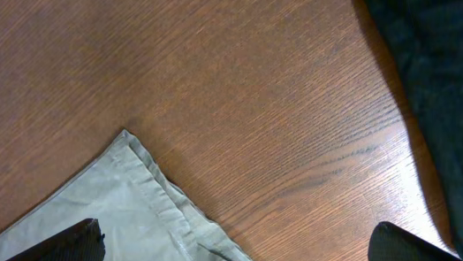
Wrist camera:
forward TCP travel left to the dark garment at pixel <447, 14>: 0.145 m
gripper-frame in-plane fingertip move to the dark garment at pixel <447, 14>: Right by 0.148 m, up by 0.062 m
